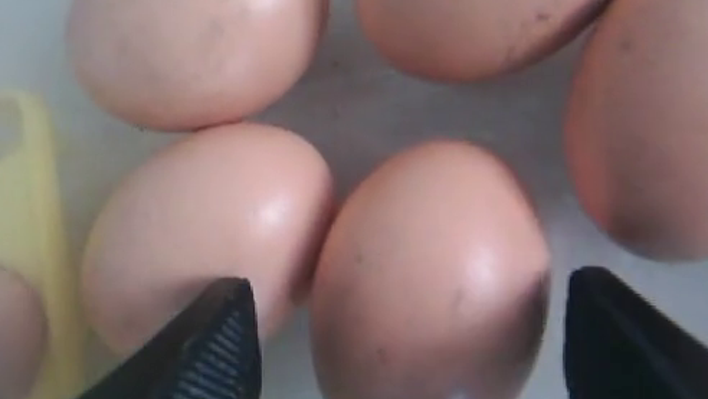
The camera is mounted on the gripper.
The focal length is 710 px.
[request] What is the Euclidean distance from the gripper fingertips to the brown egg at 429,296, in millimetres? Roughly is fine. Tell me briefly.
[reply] The straight-line distance between the gripper tips and the brown egg at 429,296 is 12 mm.
